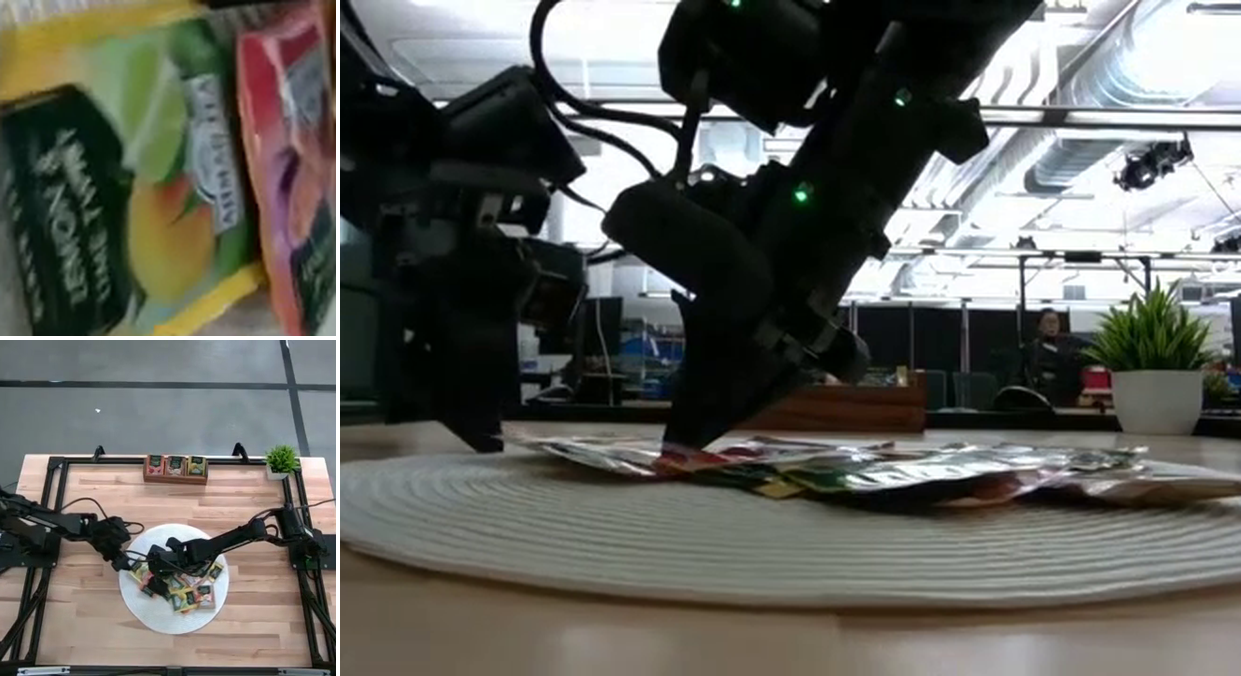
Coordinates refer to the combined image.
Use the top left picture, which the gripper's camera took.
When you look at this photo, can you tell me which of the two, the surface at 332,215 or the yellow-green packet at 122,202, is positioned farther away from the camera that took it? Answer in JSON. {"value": "surface at 332,215"}
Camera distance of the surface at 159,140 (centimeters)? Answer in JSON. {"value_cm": 13}
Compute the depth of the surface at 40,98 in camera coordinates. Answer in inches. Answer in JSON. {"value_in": 4}
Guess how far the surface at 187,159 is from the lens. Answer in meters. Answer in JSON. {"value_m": 0.14}
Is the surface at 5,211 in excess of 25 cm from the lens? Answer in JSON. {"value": false}
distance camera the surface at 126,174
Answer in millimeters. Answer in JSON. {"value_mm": 125}
